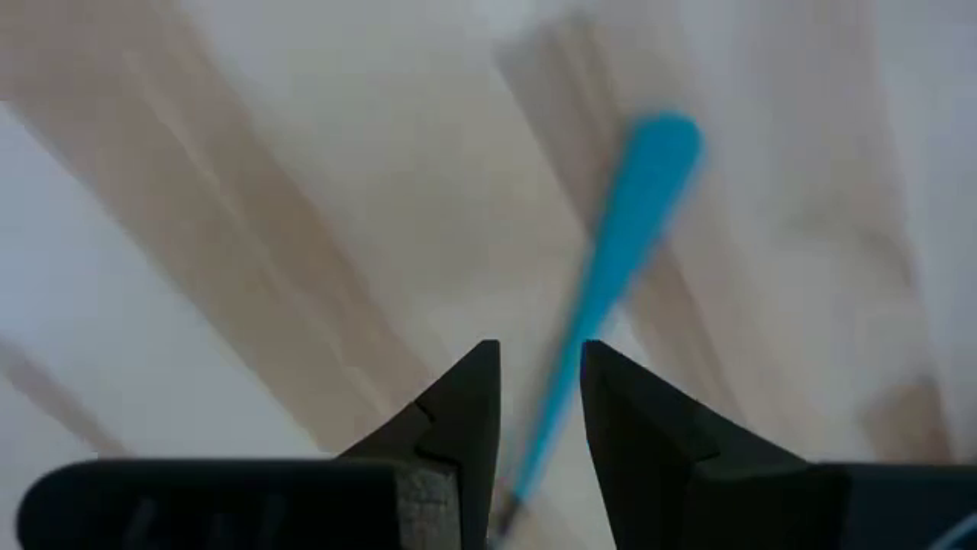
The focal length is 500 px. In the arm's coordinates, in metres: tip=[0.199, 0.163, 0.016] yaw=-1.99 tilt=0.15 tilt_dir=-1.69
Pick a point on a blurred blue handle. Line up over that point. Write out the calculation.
Blurred blue handle: pixel (626, 229)
Spot straight below the gripper: (522, 312)
Gap right in the picture ≈ 0.028 m
Gap up in the picture ≈ 0.022 m
Picture right, in the arm's axes = (cos(yaw), sin(yaw)) = (cos(-1.99), sin(-1.99)) = (-0.407, -0.913)
Picture up, in the arm's axes = (-sin(yaw), cos(yaw)) = (0.913, -0.407)
Move = gap right × picture right + gap up × picture up = 0.028 × (-0.407, -0.913) + 0.022 × (0.913, -0.407) = (0.009, -0.035) m
New position = tip + move = (0.199, 0.163) + (0.009, -0.035) = (0.208, 0.128) m
Length of the move = √(0.009² + (-0.035)²) = 0.036 m
Lined up before moving (within 0.02 m)? 0.036 ≥ 0.02, so no
